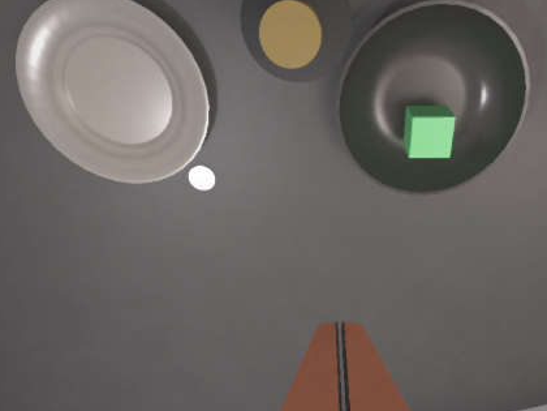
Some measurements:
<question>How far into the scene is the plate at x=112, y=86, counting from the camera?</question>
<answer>The depth is 15.9 inches.</answer>
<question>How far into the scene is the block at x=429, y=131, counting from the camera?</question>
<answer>The depth is 13.8 inches.</answer>
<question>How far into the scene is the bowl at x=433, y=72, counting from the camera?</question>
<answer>The depth is 14.4 inches.</answer>
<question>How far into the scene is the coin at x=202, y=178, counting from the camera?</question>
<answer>The depth is 17.2 inches.</answer>
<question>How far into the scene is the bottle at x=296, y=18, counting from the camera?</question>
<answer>The depth is 8.6 inches.</answer>
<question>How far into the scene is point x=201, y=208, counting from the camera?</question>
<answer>The depth is 17.9 inches.</answer>
